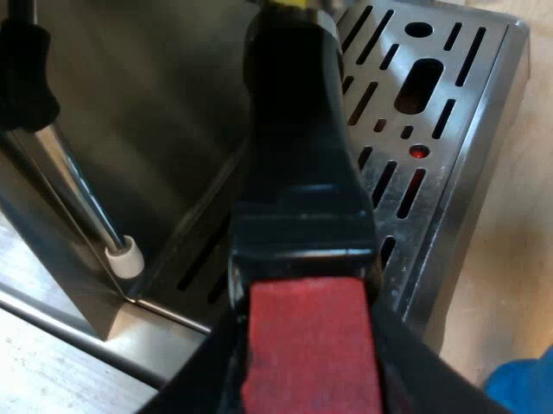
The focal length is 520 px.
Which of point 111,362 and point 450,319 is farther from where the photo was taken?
point 450,319

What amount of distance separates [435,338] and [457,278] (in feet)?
0.126

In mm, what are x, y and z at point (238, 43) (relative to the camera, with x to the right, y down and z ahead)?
(-22, -88, 262)

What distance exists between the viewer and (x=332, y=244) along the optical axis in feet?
0.290

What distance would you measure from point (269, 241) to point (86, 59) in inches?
4.76

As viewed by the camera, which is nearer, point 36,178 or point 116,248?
point 36,178

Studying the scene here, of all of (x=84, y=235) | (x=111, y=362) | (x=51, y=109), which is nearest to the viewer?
(x=51, y=109)

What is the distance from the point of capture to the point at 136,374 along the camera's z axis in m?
0.223

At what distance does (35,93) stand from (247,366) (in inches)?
4.26

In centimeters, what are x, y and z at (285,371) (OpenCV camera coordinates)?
(0.0, 2.4, 8.2)

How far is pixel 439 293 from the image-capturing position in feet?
0.783

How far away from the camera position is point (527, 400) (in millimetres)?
229

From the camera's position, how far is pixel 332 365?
8.2 cm

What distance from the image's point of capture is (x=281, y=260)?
8.7 cm

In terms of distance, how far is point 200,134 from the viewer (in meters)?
0.253

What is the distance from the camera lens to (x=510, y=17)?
36.1 cm

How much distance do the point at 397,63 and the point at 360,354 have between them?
0.287 m

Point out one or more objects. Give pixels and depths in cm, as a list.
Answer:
- handle [298,155]: 10.2 cm
- slotted drip tray [449,172]: 27.7 cm
